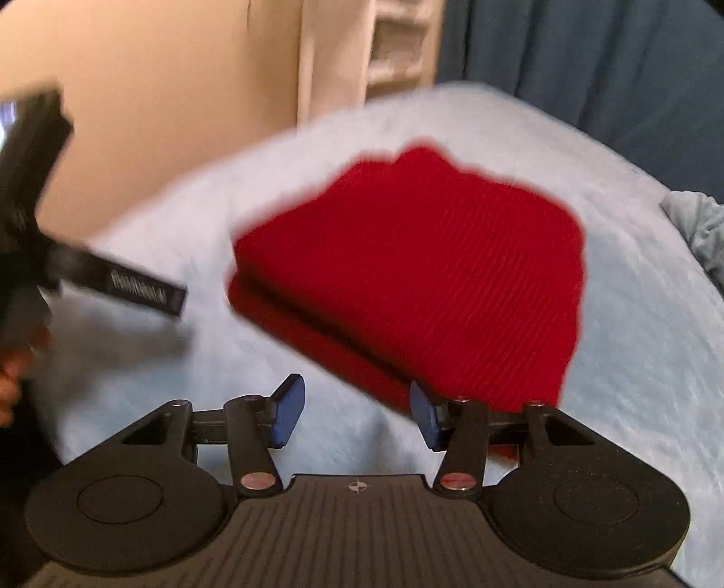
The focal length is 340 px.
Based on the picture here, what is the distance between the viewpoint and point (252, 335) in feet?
0.792

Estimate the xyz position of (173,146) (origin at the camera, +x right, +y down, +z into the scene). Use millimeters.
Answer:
(-480, -401, 709)

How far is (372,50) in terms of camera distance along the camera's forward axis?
0.853 m

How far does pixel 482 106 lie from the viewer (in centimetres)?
88.0

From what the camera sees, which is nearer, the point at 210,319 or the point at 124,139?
the point at 210,319

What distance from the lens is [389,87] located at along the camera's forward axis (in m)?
1.043

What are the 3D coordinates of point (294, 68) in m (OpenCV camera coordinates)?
(-0.214, -0.756, 0.892)

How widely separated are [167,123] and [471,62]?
109.7 cm

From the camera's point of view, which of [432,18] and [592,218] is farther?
[432,18]

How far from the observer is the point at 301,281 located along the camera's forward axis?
0.236m

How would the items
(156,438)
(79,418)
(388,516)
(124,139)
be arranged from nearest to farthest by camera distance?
(388,516) < (156,438) < (79,418) < (124,139)

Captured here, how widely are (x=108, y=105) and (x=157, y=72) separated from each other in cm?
14.0

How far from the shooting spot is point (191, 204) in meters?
0.351

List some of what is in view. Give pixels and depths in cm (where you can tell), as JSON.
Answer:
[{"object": "pale blue blanket", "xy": [634, 344], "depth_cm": 31.1}, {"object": "grey-blue cloth", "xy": [697, 226]}, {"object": "red knitted garment", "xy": [421, 281]}]

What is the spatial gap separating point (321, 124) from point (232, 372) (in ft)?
1.668

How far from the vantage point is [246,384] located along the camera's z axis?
21.5 centimetres

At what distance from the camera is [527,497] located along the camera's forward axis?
49 millimetres

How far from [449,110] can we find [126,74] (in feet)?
2.625
